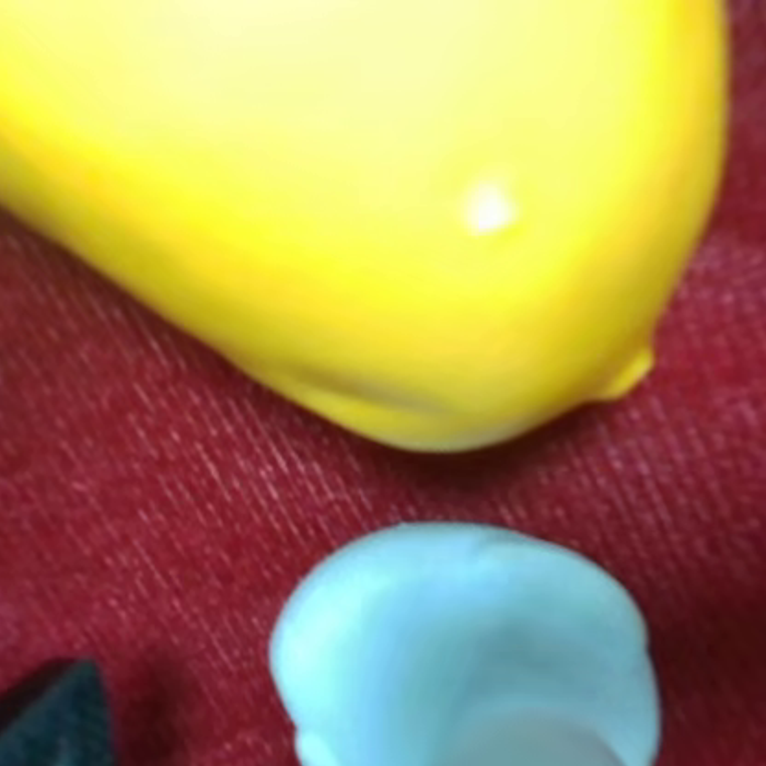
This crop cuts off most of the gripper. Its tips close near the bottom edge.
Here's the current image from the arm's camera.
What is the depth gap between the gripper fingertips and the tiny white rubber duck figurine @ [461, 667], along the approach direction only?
0.009 m
